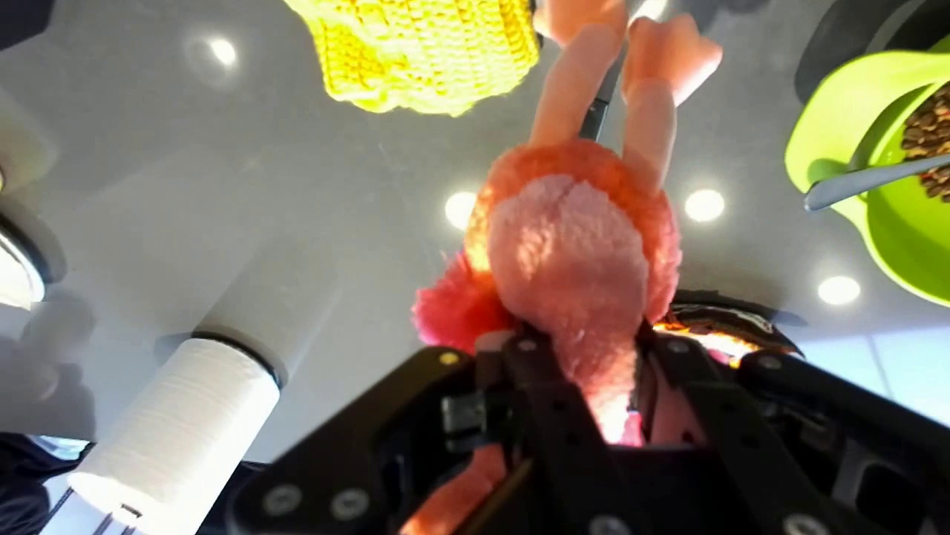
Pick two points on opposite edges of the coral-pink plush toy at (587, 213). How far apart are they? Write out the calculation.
Actual size: about 6.0 cm
Edge pixels: (483, 187), (678, 236)
Size in pixels = sqrt((678 - 483)^2 + (236 - 187)^2) = 201 px
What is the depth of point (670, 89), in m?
0.19
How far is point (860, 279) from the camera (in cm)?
43.7
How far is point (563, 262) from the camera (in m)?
0.15
